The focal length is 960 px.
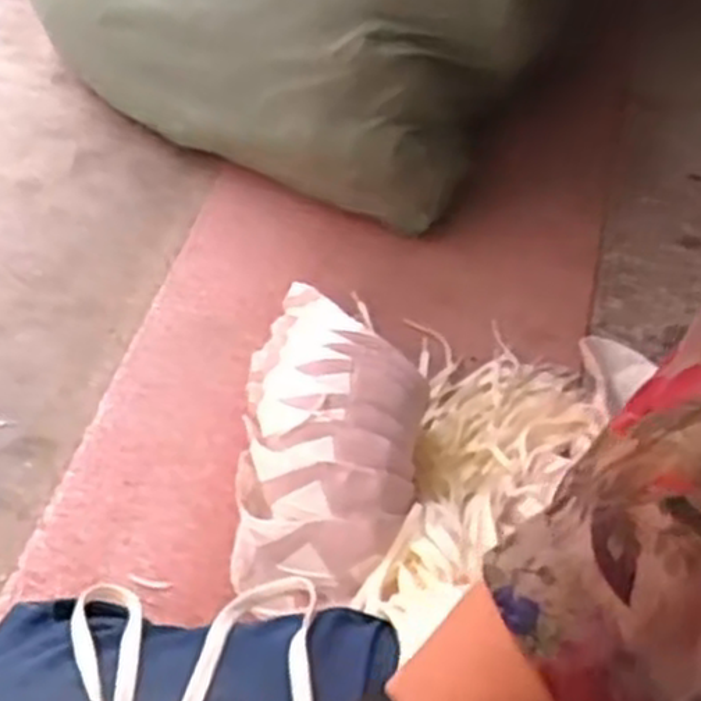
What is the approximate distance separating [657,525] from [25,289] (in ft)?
3.310

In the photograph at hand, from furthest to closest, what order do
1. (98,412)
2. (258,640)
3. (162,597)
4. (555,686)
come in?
(98,412) > (162,597) > (258,640) > (555,686)

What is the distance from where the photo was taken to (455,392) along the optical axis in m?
1.111

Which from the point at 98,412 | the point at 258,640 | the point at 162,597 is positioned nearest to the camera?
the point at 258,640

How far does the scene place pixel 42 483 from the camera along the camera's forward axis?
3.327 feet

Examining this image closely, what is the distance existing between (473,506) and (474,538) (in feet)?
0.183

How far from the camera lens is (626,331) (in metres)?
1.197

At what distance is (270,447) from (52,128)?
73.3cm

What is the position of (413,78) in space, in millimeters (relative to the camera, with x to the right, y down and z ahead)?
(75, -324, 1127)

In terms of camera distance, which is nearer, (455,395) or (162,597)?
(162,597)

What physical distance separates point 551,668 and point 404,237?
0.954m

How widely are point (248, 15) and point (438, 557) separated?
0.642 m

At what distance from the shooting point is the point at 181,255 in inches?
47.76

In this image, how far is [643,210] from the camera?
4.323ft

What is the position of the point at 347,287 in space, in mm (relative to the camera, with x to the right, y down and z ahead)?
(-6, -80, 1189)

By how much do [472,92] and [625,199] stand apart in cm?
27.6

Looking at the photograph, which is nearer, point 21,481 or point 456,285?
point 21,481

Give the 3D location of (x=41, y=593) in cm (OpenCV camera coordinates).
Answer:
(-30.3, 23.6, 93.0)

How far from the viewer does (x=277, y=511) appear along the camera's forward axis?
0.863m

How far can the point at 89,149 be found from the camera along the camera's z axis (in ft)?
4.440

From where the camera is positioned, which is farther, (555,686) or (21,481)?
(21,481)

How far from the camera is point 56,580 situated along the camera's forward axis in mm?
939

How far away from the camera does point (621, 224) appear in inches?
50.80
